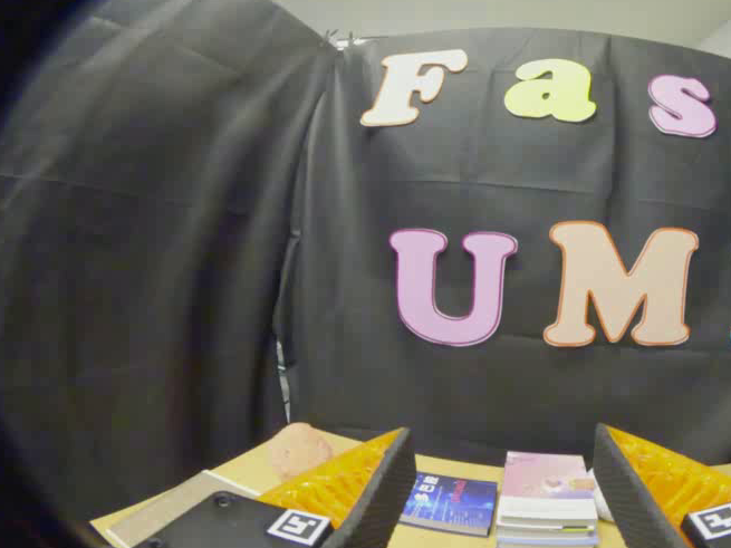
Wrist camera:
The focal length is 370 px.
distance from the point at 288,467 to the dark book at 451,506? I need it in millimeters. Straight line: 306mm.
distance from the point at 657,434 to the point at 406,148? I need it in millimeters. Straight line: 1063mm.
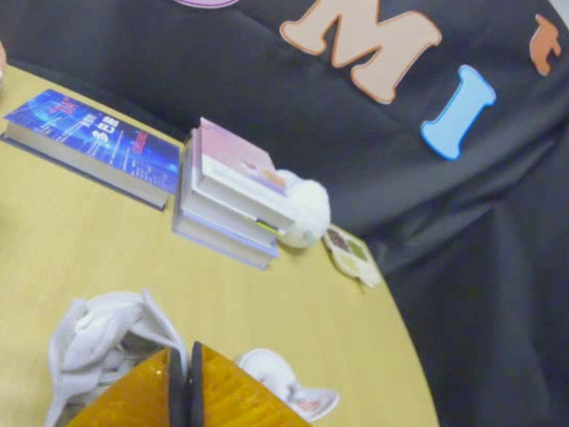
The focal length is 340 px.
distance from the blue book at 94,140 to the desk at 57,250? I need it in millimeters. Straight line: 210mm.
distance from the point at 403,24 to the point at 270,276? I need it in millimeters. Straight line: 752mm.
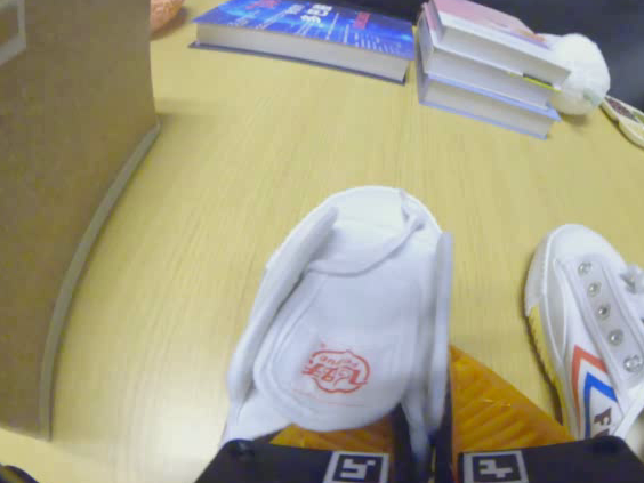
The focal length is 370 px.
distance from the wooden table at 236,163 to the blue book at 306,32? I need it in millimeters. Straight line: 211mm.
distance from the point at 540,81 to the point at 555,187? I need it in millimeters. Straight line: 141mm.
